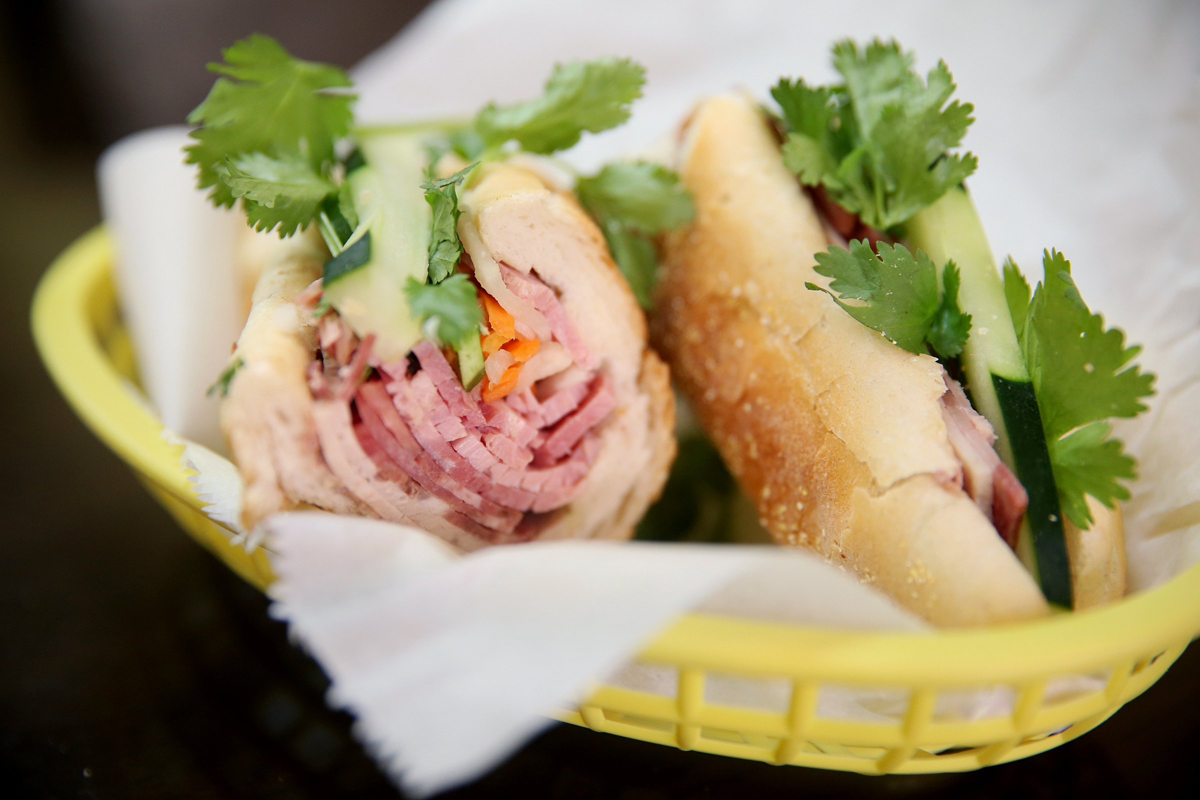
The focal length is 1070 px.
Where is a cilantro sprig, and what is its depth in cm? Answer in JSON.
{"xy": [1077, 385], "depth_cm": 19.2}
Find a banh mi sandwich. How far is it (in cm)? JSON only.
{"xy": [894, 354], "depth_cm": 21.3}
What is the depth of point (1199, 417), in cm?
21.9
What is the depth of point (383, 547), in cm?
17.1
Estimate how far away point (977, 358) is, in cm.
20.8
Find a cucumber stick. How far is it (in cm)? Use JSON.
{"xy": [1001, 380], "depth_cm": 20.3}
